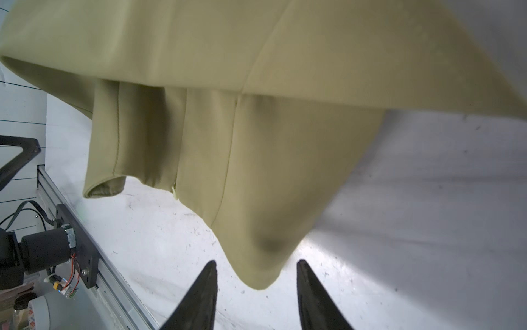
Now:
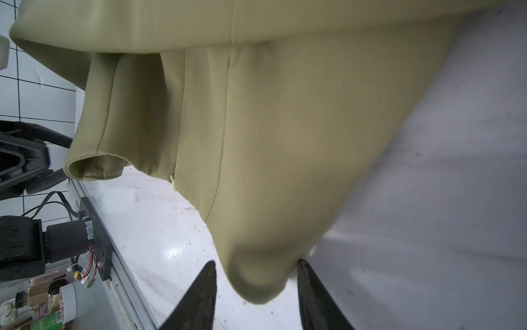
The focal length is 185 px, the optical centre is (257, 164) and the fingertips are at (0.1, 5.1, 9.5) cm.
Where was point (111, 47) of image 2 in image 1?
[123, 77]
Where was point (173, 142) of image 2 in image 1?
[175, 157]
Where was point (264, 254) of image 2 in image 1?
[262, 250]
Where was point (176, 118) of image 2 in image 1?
[177, 136]
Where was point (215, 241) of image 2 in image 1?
[221, 241]
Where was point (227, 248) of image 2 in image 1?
[233, 246]
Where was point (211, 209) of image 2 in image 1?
[216, 216]
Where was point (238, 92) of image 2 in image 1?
[244, 126]
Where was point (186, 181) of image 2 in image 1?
[189, 192]
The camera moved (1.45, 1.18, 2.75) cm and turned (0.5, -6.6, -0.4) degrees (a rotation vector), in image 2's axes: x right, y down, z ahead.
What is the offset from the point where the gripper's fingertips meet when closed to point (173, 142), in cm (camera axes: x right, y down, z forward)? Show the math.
Same point in image 1: (175, 157)
Lens distortion: small
Corrected for the turn = (175, 157) rotated by (-0.5, 6.6, 0.4) degrees = (199, 158)
Parallax in x = 199 - 173 = 26 px
Pixels from centre = 199 - 257 = -58 px
Depth = (focal length * move right - pixels from centre * move ahead) / parallax = (185 * 1.45 - (-58) * 2.75) / 26 = (268.25 - (-159.5)) / 26 = 427.75 / 26 = 16.5 cm
Right of the camera = (x - centre x) * depth / focal length = (173 - 257) * 16.5 / 185 = -7.5 cm
Down from the camera = (y - centre y) * depth / focal length = (142 - 164) * 16.5 / 185 = -2.0 cm
From the fingertips = (right, down, depth) - fingertips = (-7.5, -2.0, 16.5) - (0.1, 5.1, 9.5) = (-7.6, -7.1, 7.0) cm
Between the fingers? no
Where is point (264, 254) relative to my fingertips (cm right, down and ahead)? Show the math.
Same point in image 1: (262, 250)
Lens distortion: small
Corrected for the turn = (262, 250) rotated by (-0.5, 6.6, 0.4) degrees = (283, 253)
Parallax in x = 283 - 264 = 19 px
Pixels from centre = 283 - 257 = 26 px
Depth = (focal length * move right - pixels from centre * move ahead) / parallax = (185 * 1.45 - 26 * 2.75) / 19 = (268.25 - 71.5) / 19 = 196.75 / 19 = 10.4 cm
Right of the camera: about 0.4 cm
Down from the camera: about 4.6 cm
From the fingertips = (right, down, depth) - fingertips = (0.4, 4.6, 10.4) - (0.1, 5.1, 9.5) = (0.3, -0.5, 0.9) cm
Between the fingers? maybe
